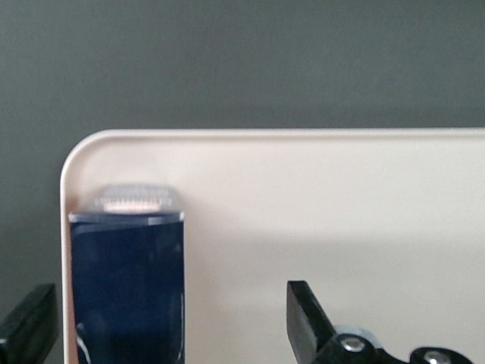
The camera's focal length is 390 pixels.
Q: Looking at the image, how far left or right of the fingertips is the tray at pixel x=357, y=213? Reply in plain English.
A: The sideways correction needed to align the end effector with the tray at pixel x=357, y=213 is 0.129 m right.
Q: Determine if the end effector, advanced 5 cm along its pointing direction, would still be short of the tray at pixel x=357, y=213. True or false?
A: true
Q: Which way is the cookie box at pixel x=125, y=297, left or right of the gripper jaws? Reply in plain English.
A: For alignment with the cookie box at pixel x=125, y=297, the direction of travel is left.
